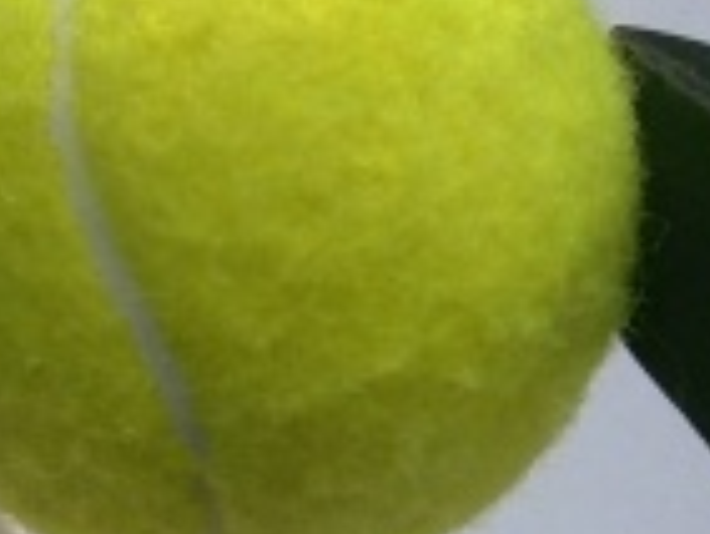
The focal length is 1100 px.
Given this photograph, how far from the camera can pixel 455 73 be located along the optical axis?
84 mm

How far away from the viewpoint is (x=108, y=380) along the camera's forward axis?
3.22 inches

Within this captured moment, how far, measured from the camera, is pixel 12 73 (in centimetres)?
7.9

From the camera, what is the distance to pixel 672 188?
103mm

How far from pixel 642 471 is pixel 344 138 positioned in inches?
12.20

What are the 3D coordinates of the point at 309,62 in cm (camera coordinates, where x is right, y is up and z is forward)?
(-0.3, 1.5, 7.9)

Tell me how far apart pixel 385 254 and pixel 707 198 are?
3.3 centimetres

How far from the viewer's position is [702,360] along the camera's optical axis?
0.333 ft

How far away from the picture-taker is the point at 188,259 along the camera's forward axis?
0.259 feet

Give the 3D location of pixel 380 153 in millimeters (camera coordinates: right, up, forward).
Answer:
(1, 8, 80)

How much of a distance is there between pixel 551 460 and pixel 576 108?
11.26 inches

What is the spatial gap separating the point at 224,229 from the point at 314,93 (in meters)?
0.012

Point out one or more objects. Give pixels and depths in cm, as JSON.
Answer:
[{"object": "tennis ball", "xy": [239, 183], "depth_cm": 7.8}]

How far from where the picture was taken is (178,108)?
7.7 cm

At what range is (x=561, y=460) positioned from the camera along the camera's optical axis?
0.365 metres
